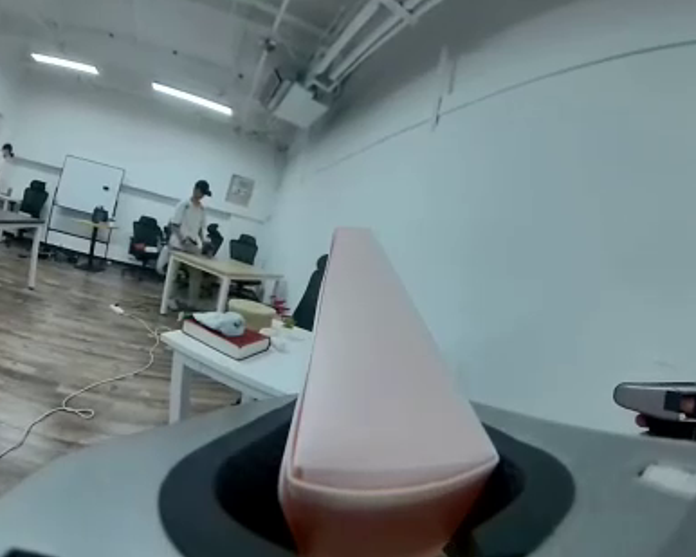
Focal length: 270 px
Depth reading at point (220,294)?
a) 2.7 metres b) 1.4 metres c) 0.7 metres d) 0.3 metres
a)
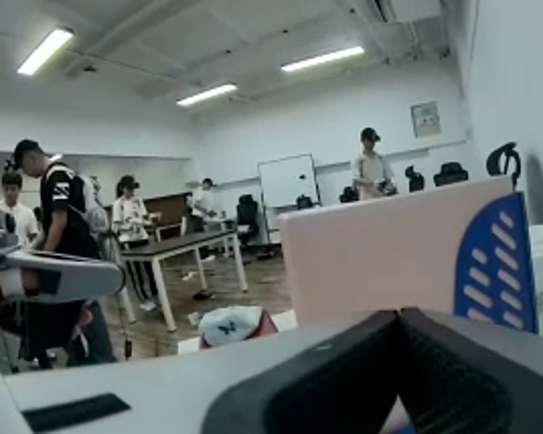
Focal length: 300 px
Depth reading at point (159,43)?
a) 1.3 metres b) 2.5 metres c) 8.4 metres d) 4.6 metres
d)
